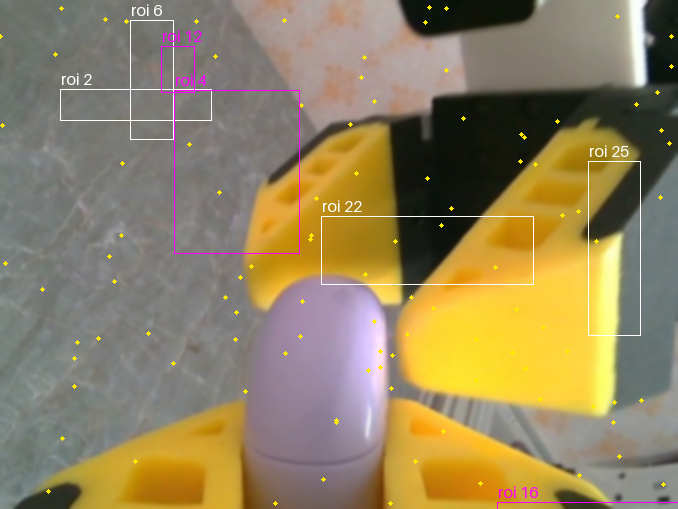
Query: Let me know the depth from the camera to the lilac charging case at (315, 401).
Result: approx. 6.7 cm
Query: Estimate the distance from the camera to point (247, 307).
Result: approx. 44.5 cm
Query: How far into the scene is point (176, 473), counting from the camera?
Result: approx. 6.9 cm
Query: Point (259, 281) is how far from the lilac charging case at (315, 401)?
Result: approx. 6.3 cm
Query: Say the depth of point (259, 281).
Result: approx. 12.7 cm
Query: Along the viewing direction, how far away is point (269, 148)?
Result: approx. 56.2 cm
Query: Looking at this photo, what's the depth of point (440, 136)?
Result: approx. 16.6 cm
